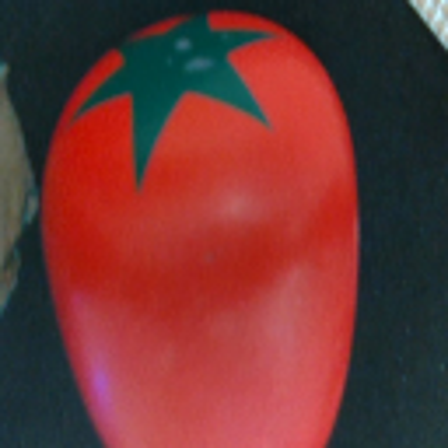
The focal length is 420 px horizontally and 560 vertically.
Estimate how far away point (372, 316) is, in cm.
10.4
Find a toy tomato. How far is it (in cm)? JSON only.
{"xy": [201, 236], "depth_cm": 5.7}
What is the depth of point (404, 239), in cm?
9.6
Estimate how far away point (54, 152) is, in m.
0.065
